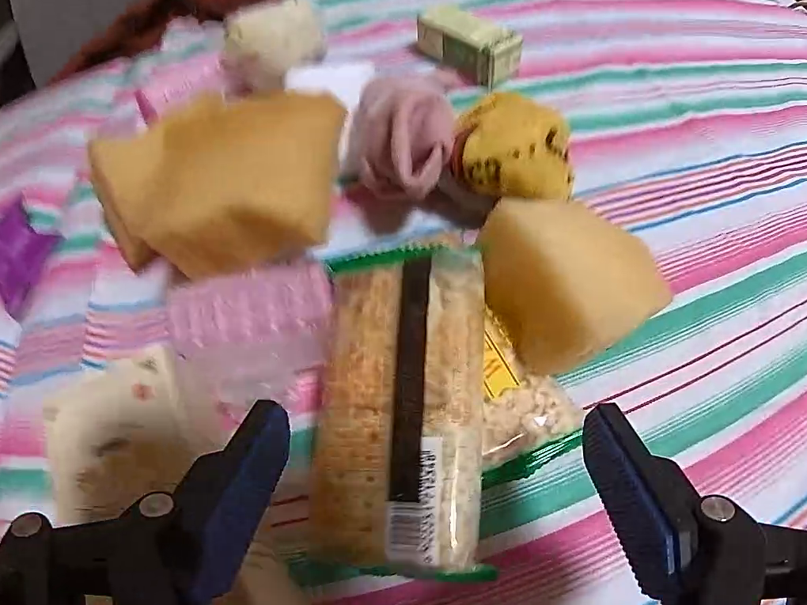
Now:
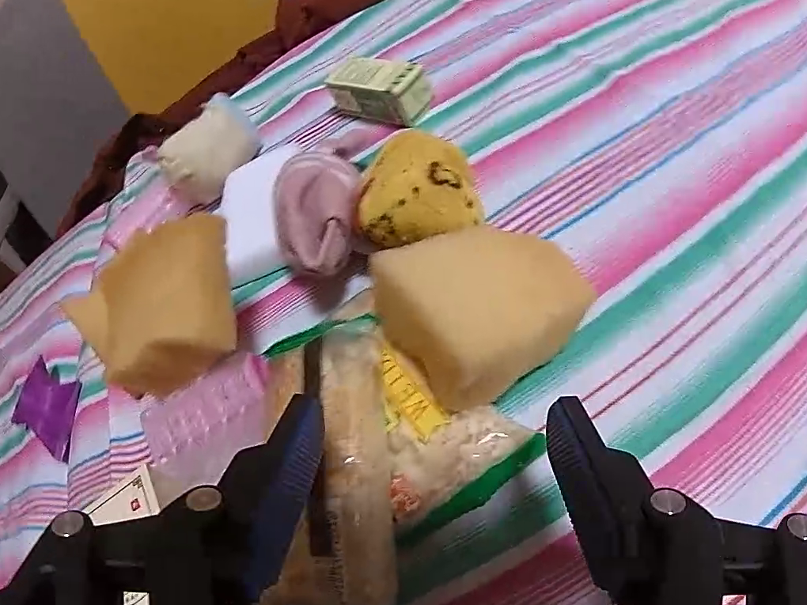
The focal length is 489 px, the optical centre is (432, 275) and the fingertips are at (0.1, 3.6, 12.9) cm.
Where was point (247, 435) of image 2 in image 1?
[304, 353]
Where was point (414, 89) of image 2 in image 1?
[510, 56]
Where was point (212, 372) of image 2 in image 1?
[269, 267]
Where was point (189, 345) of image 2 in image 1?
[280, 224]
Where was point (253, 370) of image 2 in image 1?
[323, 278]
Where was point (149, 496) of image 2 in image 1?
[167, 385]
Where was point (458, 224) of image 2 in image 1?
[556, 193]
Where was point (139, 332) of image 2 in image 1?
[220, 192]
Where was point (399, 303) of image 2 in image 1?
[518, 248]
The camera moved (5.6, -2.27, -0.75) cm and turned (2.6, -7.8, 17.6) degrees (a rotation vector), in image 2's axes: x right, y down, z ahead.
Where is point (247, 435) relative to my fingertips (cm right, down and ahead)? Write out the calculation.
In image 1: (304, 353)
Lens distortion: too large to triangulate
Depth ≈ 17.0 cm
Right of the camera ≈ -7.1 cm
Down from the camera ≈ 6.1 cm
From the fingertips = (right, down, depth) − fingertips = (-7.1, 6.1, 17.0) − (0.1, 3.6, 12.9) = (-7.2, 2.5, 4.1) cm
Between the fingers? no
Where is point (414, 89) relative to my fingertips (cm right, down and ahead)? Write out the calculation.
In image 1: (510, 56)
Lens distortion: significant, but it mostly cancels in the depth
With the camera's turn undone = (510, 56) rotated by (-2.6, 7.8, -17.6) degrees = (509, 54)
Shift in x = 509 − 414 = 95 px
Pixels from centre = 509 − 432 = 77 px
Depth = (focal length × move right − pixels from centre × move ahead) / shift = (489 × 5.6 − 77 × (-0.75)) / 95 = (2738.4 − (-57.75)) / 95 = 2796.15 / 95 = 29.4 cm
Right of the camera ≈ -1.1 cm
Down from the camera ≈ -11.9 cm
From the fingertips = (right, down, depth) − fingertips = (-1.1, -11.9, 29.4) − (0.1, 3.6, 12.9) = (-1.2, -15.5, 16.5) cm
Between the fingers? no
